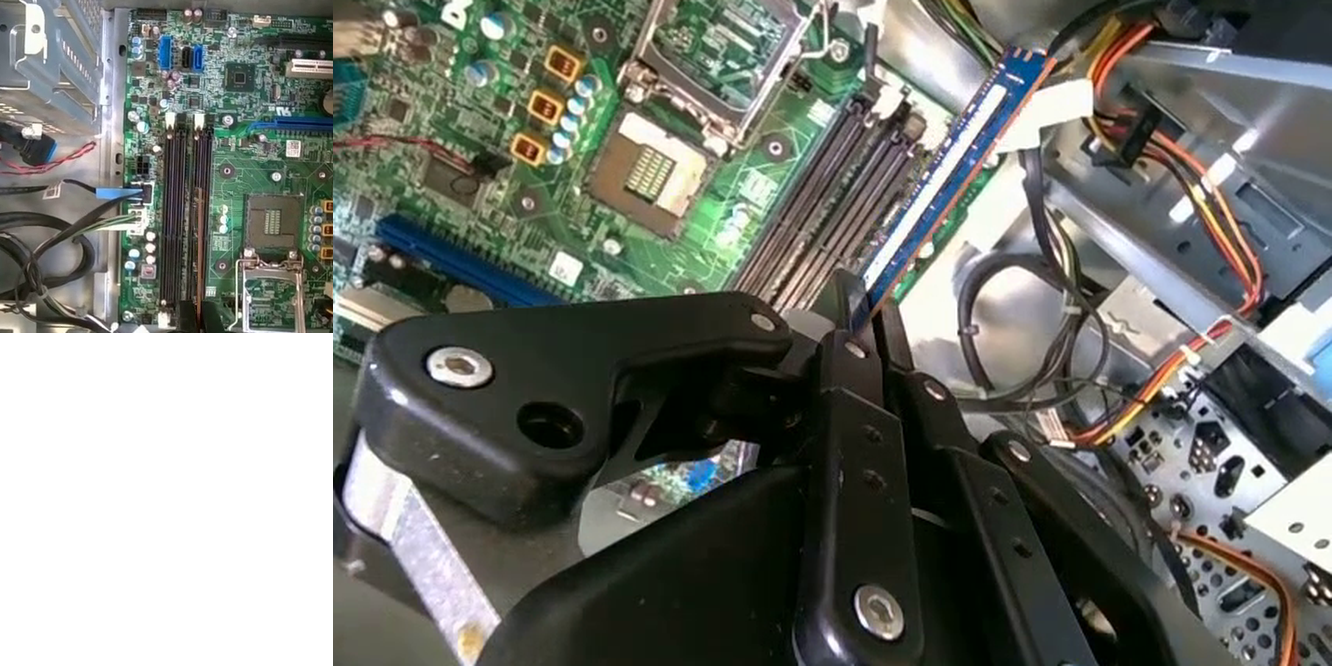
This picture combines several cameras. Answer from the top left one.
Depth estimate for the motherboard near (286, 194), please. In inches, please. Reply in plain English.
From the viewpoint of this photo, the motherboard near (286, 194) is 10.7 inches away.
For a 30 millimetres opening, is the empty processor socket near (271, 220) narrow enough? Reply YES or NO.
NO
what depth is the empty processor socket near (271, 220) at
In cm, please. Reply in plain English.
The empty processor socket near (271, 220) appears at a camera distance of 27.3 centimetres.
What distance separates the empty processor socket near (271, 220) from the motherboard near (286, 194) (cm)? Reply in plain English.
The distance from the empty processor socket near (271, 220) to the motherboard near (286, 194) is 2.4 centimetres.
